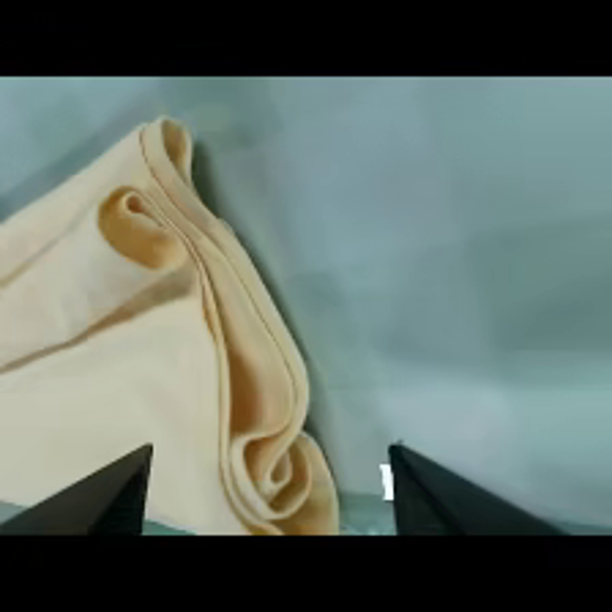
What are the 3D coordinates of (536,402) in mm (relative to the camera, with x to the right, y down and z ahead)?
(77, 18, 179)

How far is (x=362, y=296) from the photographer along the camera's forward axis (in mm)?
198

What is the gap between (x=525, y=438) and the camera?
7.32 inches

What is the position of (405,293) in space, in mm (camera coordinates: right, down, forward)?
(42, -14, 188)

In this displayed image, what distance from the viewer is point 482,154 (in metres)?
0.16

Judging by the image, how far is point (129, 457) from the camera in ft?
0.59

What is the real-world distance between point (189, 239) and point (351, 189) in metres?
0.05

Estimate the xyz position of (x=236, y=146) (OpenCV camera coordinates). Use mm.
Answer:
(-9, -62, 202)

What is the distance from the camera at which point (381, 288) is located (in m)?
0.19

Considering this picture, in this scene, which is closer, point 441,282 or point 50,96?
point 441,282

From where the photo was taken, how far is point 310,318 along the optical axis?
214 millimetres

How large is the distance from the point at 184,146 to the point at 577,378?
5.44 inches

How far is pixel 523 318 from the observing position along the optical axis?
0.556ft

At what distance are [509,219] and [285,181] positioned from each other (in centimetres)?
6.9

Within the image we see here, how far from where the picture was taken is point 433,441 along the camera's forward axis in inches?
8.10

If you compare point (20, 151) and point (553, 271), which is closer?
point (553, 271)

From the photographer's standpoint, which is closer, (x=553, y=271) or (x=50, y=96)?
(x=553, y=271)

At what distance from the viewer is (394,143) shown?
16.9 centimetres

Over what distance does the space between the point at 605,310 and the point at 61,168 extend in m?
0.21

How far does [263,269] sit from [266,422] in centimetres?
5.3
